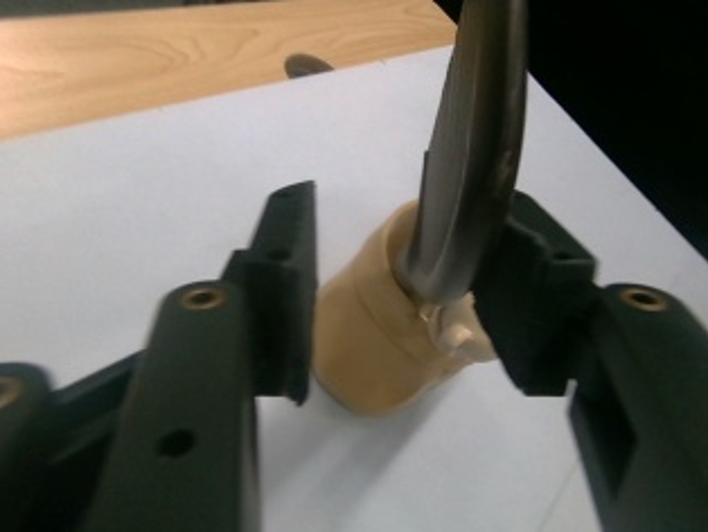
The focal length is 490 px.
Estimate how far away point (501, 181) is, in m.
0.078
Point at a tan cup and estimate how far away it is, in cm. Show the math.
Location: (382, 339)
Edge pixels: (354, 260), (424, 394)
Size in the image = √((424 - 354)² + (394 - 260)²) = 151 px
True size ≈ 6.3 cm
Distance = focal length × true size / size in the image = 490 × 6.3 / 151 = 20.4 cm
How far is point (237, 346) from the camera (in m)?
0.069
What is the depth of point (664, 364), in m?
0.065
